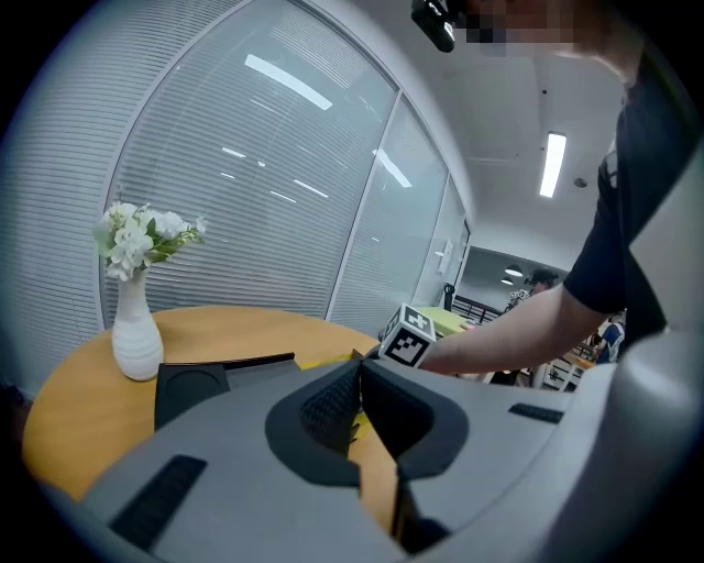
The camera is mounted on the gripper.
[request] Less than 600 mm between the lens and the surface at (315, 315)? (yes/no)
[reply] No
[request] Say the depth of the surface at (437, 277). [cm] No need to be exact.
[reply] The depth is 212 cm.
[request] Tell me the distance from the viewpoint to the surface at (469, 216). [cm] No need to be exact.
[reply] Somewhere near 252 cm.
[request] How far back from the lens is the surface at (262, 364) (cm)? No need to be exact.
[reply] About 28 cm.
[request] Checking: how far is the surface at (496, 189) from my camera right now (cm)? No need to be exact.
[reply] Approximately 270 cm.
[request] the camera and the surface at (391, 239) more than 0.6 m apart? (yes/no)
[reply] Yes
